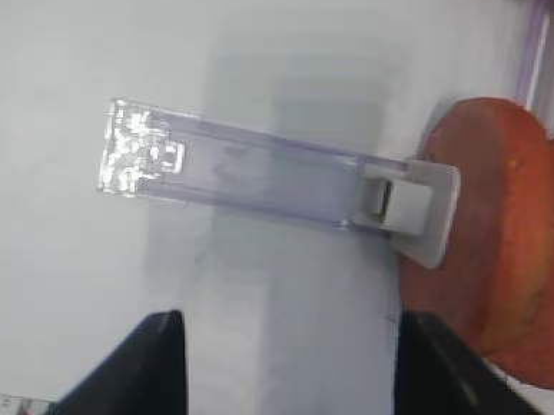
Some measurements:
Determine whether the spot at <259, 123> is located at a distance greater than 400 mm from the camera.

No.

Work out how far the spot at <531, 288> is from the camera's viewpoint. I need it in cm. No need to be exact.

22

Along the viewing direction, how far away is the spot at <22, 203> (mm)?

289

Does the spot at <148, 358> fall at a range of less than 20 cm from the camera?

Yes.

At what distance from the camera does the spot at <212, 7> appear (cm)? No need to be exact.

29

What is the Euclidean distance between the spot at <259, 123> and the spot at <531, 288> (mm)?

131

